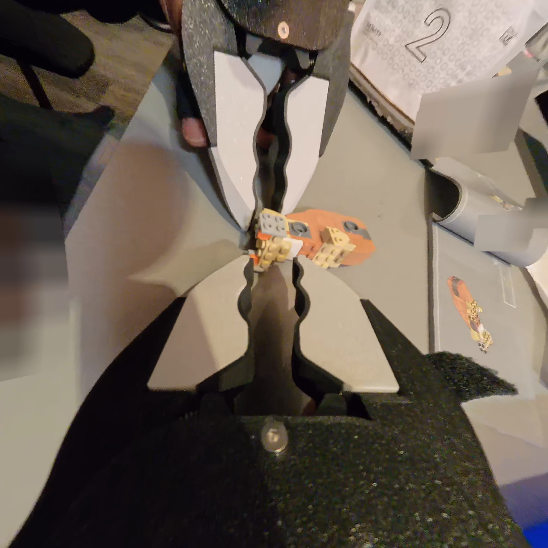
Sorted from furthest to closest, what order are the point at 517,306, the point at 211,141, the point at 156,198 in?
the point at 517,306
the point at 156,198
the point at 211,141

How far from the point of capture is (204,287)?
100mm

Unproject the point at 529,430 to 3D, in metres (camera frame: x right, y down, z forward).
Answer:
(0.223, 0.137, 0.204)

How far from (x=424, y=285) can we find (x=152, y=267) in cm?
23.3

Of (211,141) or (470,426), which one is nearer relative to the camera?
(470,426)

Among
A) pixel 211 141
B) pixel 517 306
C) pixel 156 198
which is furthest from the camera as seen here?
pixel 517 306

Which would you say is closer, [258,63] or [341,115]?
[258,63]

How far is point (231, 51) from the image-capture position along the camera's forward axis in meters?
0.115

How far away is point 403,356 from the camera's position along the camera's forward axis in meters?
0.072

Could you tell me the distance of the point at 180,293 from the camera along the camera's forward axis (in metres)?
0.141

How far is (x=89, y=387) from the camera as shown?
11.1 cm

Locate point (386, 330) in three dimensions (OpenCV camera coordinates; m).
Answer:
(0.039, 0.020, 0.081)

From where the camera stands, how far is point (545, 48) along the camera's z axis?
0.415 meters

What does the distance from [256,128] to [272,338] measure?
127 millimetres

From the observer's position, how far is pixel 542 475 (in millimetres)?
196

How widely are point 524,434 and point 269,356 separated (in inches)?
9.46

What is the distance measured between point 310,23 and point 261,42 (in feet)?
0.091

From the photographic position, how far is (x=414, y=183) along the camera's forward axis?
0.902 feet

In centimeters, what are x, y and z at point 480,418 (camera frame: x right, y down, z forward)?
(16.6, 11.7, 18.8)

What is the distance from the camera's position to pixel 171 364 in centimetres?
6.8

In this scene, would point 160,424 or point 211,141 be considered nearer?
point 160,424

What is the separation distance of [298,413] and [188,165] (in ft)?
0.610
